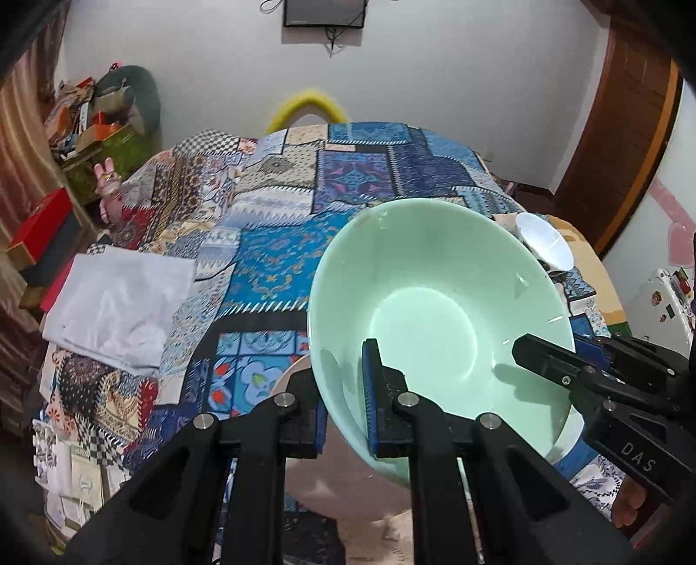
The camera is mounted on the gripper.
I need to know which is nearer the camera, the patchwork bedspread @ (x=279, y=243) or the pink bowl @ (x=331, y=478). The pink bowl is closer to the camera.
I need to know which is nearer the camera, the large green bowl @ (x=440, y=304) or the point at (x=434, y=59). The large green bowl @ (x=440, y=304) is closer to the camera.
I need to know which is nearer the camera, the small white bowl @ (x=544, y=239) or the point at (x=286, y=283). The point at (x=286, y=283) is closer to the camera.
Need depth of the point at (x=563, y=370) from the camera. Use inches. 3.7 in or so.
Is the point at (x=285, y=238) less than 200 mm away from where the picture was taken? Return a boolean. false
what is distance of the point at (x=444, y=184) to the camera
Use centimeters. Close to 60.4 cm.
